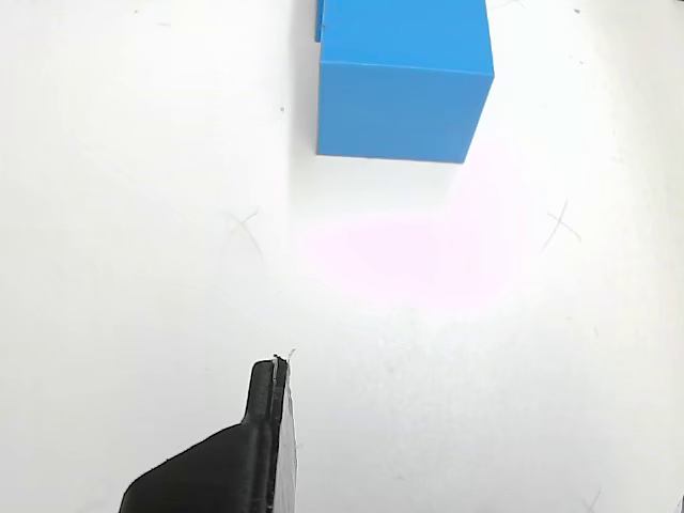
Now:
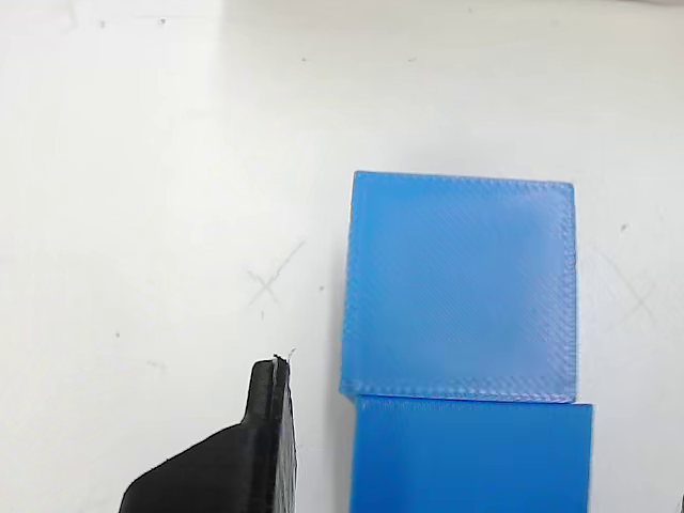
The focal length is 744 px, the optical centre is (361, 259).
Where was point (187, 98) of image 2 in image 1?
out of view
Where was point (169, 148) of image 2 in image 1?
out of view
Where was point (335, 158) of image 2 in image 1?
out of view
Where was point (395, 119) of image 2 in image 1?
out of view
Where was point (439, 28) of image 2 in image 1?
out of view
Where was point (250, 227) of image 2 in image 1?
out of view
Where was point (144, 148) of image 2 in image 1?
out of view
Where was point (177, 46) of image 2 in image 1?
out of view
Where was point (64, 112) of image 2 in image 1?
out of view
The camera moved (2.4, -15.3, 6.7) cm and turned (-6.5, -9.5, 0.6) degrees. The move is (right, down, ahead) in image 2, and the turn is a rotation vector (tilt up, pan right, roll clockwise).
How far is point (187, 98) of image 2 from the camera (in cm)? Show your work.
In image 1: out of view, so can't triangulate
Depth by eye: about 21.8 cm
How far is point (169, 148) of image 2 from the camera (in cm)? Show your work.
In image 1: out of view, so can't triangulate
Depth by eye: about 21.4 cm
